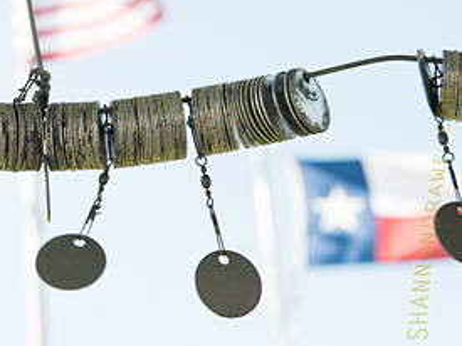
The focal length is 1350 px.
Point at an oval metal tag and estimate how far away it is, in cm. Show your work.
Location: (71, 262)
Opposite edges: (37, 266), (105, 259)
Size in the image = √((105 - 37)² + (266 - 259)²) = 68 px
True size ≈ 3.6 cm
Distance from the camera = focal length × true size / size in the image = 1350 × 3.6 / 68 = 71.5 cm
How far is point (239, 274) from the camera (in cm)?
72.0
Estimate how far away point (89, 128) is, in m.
0.701
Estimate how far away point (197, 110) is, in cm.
70.3
